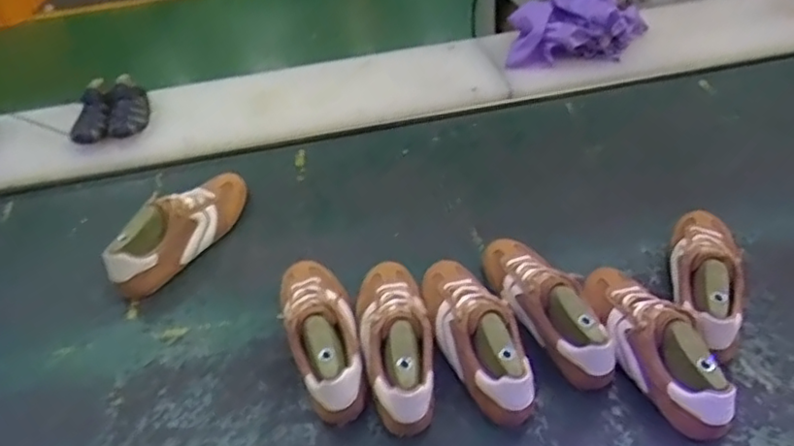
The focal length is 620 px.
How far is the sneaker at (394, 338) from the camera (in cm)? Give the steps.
Opposite edges: (385, 261), (410, 436)
Real size across the view ~ 22.3 cm
Size in pixels = sqrt((410 - 385)**2 + (436 - 261)**2) = 177 px
Distance = focal length * real size / size in pixels = 620 * 22.3 / 177 = 78.1 cm
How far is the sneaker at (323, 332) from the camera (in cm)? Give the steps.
Opposite edges: (304, 259), (347, 423)
Real size across the view ~ 21.7 cm
Size in pixels = sqrt((347 - 304)**2 + (423 - 259)**2) = 170 px
Distance = focal length * real size / size in pixels = 620 * 21.7 / 170 = 79.1 cm
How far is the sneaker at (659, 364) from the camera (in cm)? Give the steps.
Opposite edges: (610, 267), (716, 438)
Real size across the view ~ 24.3 cm
Size in pixels = sqrt((716 - 610)**2 + (438 - 267)**2) = 201 px
Distance = focal length * real size / size in pixels = 620 * 24.3 / 201 = 75.0 cm
